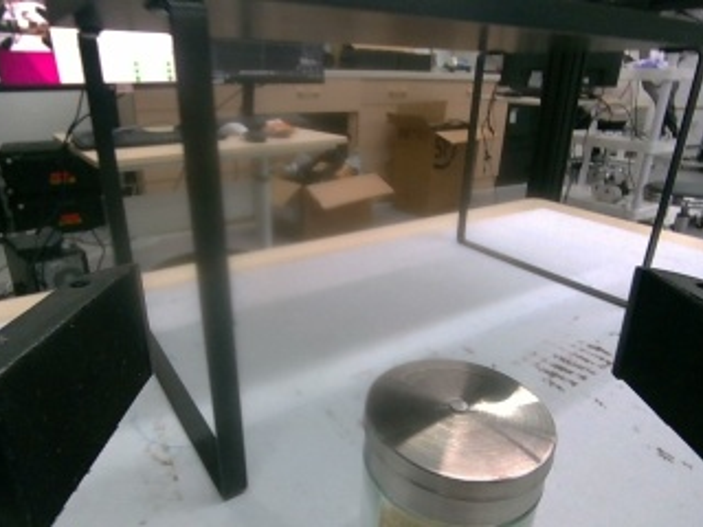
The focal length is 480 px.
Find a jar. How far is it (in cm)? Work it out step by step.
Location: (458, 446)
Edge pixels: (365, 442), (556, 442)
Span in pixels = 556 - 365 = 191 px
Real span ~ 4.7 cm
Depth = focal length * real span / span in pixels = 480 * 4.7 / 191 = 11.8 cm
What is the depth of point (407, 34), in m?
0.263
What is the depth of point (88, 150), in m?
1.269
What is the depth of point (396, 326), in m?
0.368
